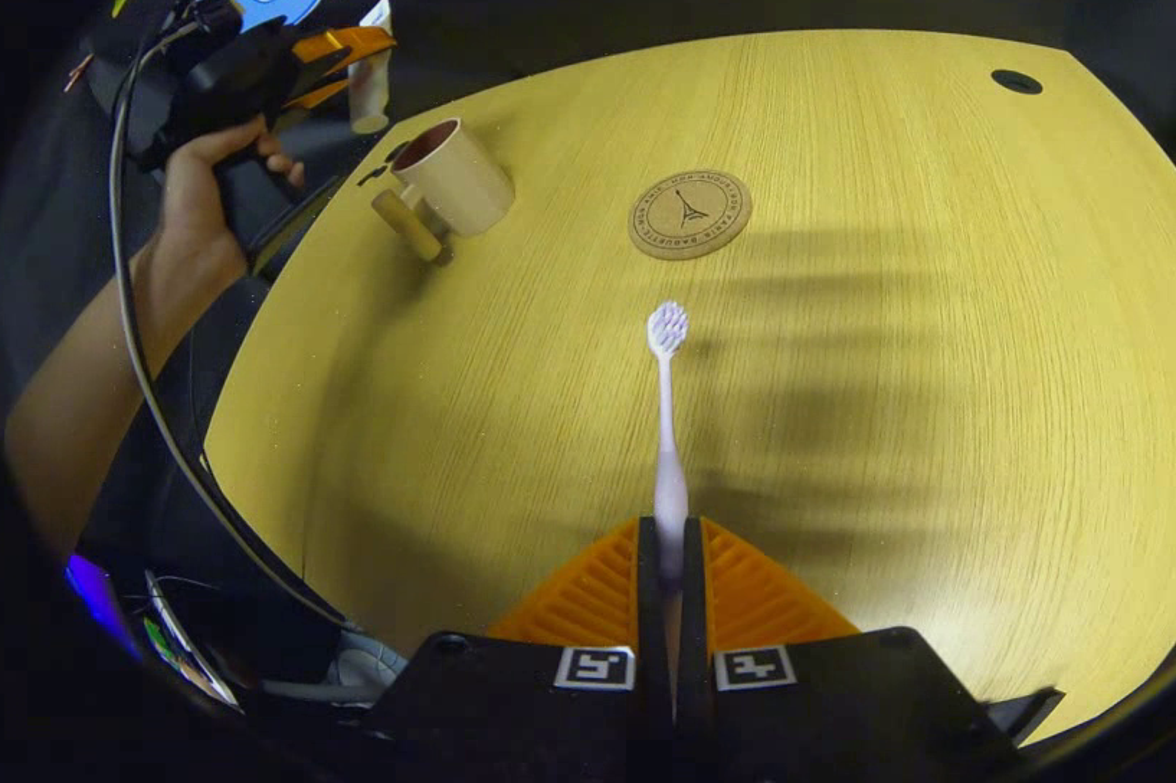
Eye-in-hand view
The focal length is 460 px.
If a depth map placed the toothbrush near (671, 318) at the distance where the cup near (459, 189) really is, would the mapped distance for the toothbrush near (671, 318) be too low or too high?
Too high
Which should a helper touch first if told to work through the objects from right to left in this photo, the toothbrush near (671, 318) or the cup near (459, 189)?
The toothbrush
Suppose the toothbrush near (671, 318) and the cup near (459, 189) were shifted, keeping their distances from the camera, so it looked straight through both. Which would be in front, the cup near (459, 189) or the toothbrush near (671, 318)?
The toothbrush
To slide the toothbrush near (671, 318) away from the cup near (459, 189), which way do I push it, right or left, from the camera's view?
Right
